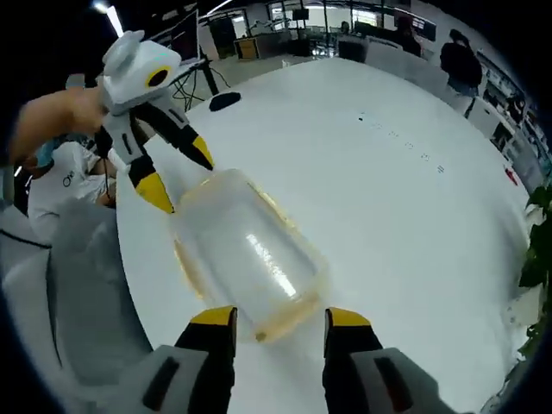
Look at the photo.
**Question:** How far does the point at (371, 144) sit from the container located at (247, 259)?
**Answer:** ~30.4 cm

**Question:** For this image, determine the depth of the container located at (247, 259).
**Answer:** ~23.3 cm

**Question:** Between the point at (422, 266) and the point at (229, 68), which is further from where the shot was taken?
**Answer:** the point at (229, 68)

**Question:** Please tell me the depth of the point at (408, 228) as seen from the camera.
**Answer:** ~21.3 cm

